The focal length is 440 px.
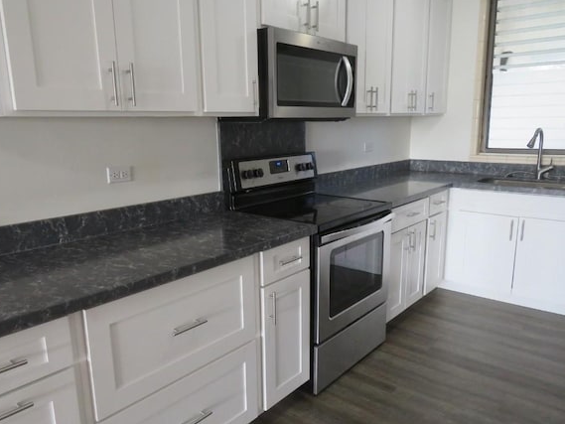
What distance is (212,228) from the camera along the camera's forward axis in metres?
1.98

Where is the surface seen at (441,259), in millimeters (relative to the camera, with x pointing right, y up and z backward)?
(1282, -385, -3505)

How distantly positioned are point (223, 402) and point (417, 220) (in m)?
1.85

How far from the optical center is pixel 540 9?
3421 millimetres

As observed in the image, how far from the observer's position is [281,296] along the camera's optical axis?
191cm

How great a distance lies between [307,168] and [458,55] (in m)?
1.96

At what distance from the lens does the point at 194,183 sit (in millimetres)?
2236

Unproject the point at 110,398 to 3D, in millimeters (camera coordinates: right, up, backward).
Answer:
(-531, -578, -1350)

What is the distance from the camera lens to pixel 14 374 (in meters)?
1.12

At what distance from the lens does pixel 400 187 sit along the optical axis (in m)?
3.18

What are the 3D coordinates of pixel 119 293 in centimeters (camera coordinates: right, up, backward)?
(-48, -24, -130)

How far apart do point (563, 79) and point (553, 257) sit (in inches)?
55.6

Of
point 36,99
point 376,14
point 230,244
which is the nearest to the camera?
point 36,99

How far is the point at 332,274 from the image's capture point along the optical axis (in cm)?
216

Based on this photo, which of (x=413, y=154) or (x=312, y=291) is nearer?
(x=312, y=291)

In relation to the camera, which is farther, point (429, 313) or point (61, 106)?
point (429, 313)

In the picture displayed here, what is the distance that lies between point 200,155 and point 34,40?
100 cm

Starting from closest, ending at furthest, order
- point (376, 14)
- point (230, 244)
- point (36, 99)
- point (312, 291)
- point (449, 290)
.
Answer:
point (36, 99)
point (230, 244)
point (312, 291)
point (376, 14)
point (449, 290)

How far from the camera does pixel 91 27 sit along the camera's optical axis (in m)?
1.46

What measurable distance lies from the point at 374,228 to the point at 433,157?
1.96 m

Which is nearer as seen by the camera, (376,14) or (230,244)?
(230,244)

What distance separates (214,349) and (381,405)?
982 mm

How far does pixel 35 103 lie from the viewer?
135 centimetres
